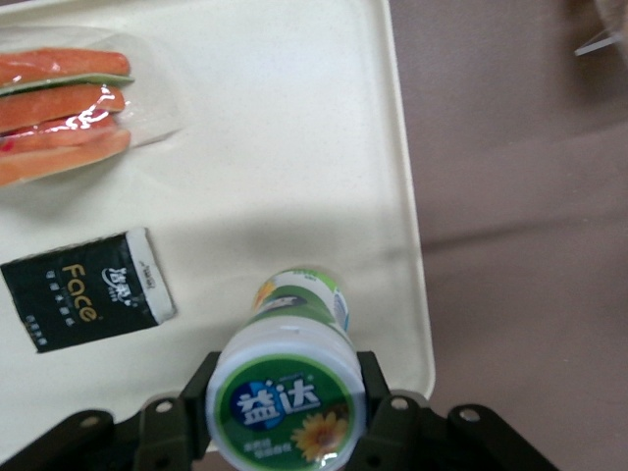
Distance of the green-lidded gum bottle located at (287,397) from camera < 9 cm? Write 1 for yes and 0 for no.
0

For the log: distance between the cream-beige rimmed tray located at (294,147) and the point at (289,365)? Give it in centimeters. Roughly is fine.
Around 13 cm, point to point.

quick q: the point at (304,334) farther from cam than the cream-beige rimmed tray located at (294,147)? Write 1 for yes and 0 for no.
0

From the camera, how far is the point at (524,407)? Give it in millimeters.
About 242 mm.

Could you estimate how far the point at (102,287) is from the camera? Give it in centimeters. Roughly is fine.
20 cm, roughly.

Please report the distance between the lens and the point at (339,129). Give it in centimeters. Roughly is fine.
21 cm or so.

